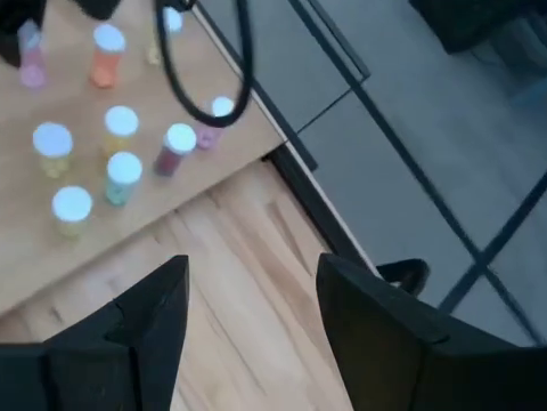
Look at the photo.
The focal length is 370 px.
Question: How far should the jaws open to grab the white cap at (72,199) in millimetres? A rough figure will do.
Answer: 27 millimetres

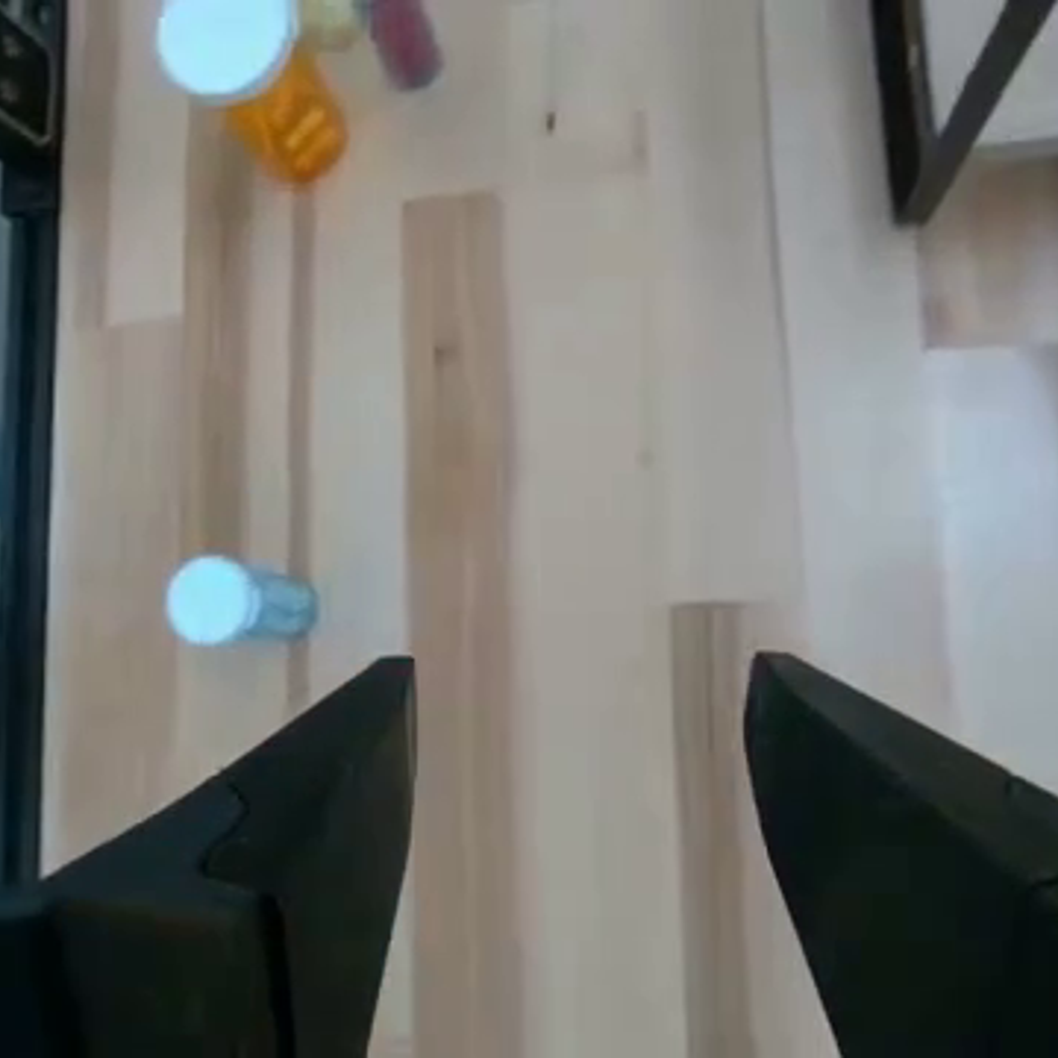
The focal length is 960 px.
Question: How far should the jaws open to grab the bottle at (233,601) in millimetres? A rough figure will do.
Answer: 22 millimetres

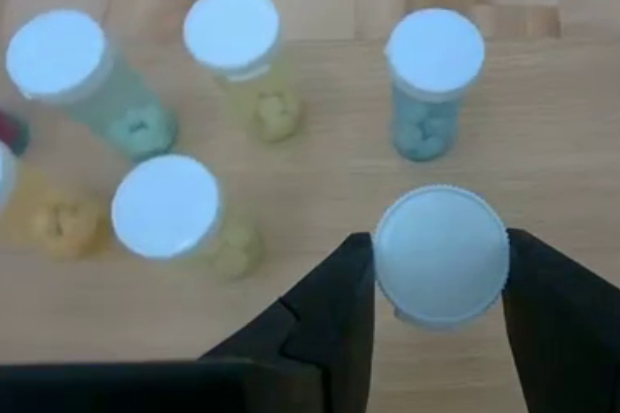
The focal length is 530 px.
Question: How far should the jaws open to grab the wide white cap at (166,209) in millimetres? A rough figure will do.
Answer: 27 millimetres

